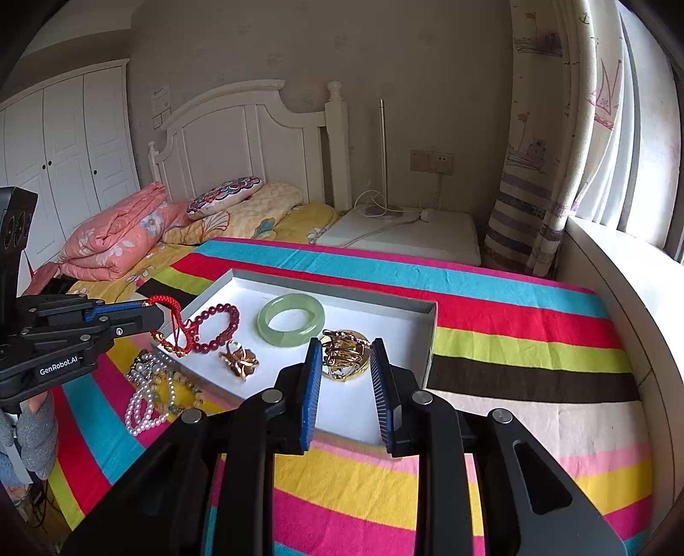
Operator: Which of pixel <311, 496> and pixel <371, 314> is at the greater distance from the camera? Answer in a sentence.
Robot: Of pixel <311, 496> and pixel <371, 314>, the more distant from the viewpoint is pixel <371, 314>.
Operator: Which of pixel <553, 240> and pixel <360, 209> is at the greater distance from the camera? Answer in a sentence.
Robot: Of pixel <553, 240> and pixel <360, 209>, the more distant from the viewpoint is pixel <360, 209>.
Operator: Which of pixel <552, 399> and pixel <482, 128> is at the greater distance from the camera? Answer in a sentence.
Robot: Of pixel <552, 399> and pixel <482, 128>, the more distant from the viewpoint is pixel <482, 128>.
